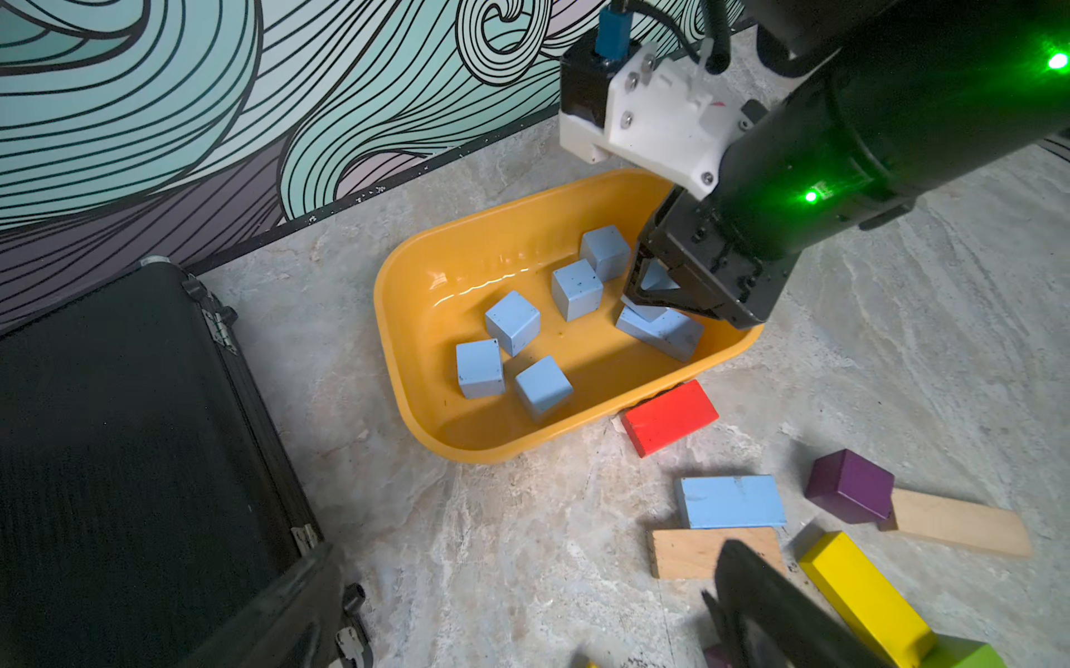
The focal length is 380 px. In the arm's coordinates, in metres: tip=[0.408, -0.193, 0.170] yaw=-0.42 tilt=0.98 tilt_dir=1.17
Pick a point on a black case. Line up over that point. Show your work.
Black case: at (115, 463)
Where the gripper would land: (536, 559)
Error right in the picture ≈ -0.229 m
Error up in the picture ≈ 0.044 m
Picture right, in the arm's axes = (cos(yaw), sin(yaw)) = (cos(-0.42), sin(-0.42)) = (0.913, -0.408)
Picture up, in the arm's axes = (-sin(yaw), cos(yaw)) = (0.408, 0.913)
Move = error right × picture right + error up × picture up = -0.229 × (0.913, -0.408) + 0.044 × (0.408, 0.913) = (-0.191, 0.134) m
Target = tip + move = (0.408, -0.193) + (-0.191, 0.134) = (0.217, -0.059) m
Distance to move = √((-0.191)² + 0.134²) = 0.233 m
Lined up before the move (within 0.02 m)? 0.233 ≥ 0.02, so no
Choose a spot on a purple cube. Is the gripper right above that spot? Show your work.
Purple cube: at (847, 484)
Where the gripper would land: (536, 559)
Error right in the picture ≈ 0.190 m
Error up in the picture ≈ 0.036 m
Picture right, in the arm's axes = (cos(yaw), sin(yaw)) = (cos(-0.42), sin(-0.42)) = (0.913, -0.408)
Picture up, in the arm's axes = (-sin(yaw), cos(yaw)) = (0.408, 0.913)
Move = error right × picture right + error up × picture up = 0.190 × (0.913, -0.408) + 0.036 × (0.408, 0.913) = (0.188, -0.045) m
Target = tip + move = (0.408, -0.193) + (0.188, -0.045) = (0.596, -0.238) m
Distance to move = √(0.188² + (-0.045)²) = 0.193 m
Lined up (within 0.02 m)? 0.193 ≥ 0.02, so no
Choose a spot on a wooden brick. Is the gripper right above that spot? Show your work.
Wooden brick: at (695, 554)
Where the gripper would land: (536, 559)
Error right in the picture ≈ 0.097 m
Error up in the picture ≈ 0.002 m
Picture right, in the arm's axes = (cos(yaw), sin(yaw)) = (cos(-0.42), sin(-0.42)) = (0.913, -0.408)
Picture up, in the arm's axes = (-sin(yaw), cos(yaw)) = (0.408, 0.913)
Move = error right × picture right + error up × picture up = 0.097 × (0.913, -0.408) + 0.002 × (0.408, 0.913) = (0.089, -0.038) m
Target = tip + move = (0.408, -0.193) + (0.089, -0.038) = (0.497, -0.231) m
Distance to move = √(0.089² + (-0.038)²) = 0.097 m
Lined up (within 0.02 m)? 0.097 ≥ 0.02, so no
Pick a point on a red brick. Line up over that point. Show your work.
Red brick: at (669, 416)
Where the gripper would land: (536, 559)
Error right in the picture ≈ 0.095 m
Error up in the picture ≈ 0.082 m
Picture right, in the arm's axes = (cos(yaw), sin(yaw)) = (cos(-0.42), sin(-0.42)) = (0.913, -0.408)
Picture up, in the arm's axes = (-sin(yaw), cos(yaw)) = (0.408, 0.913)
Move = error right × picture right + error up × picture up = 0.095 × (0.913, -0.408) + 0.082 × (0.408, 0.913) = (0.120, 0.036) m
Target = tip + move = (0.408, -0.193) + (0.120, 0.036) = (0.528, -0.157) m
Distance to move = √(0.120² + 0.036²) = 0.125 m
Lined up before the move (within 0.02 m)? 0.125 ≥ 0.02, so no
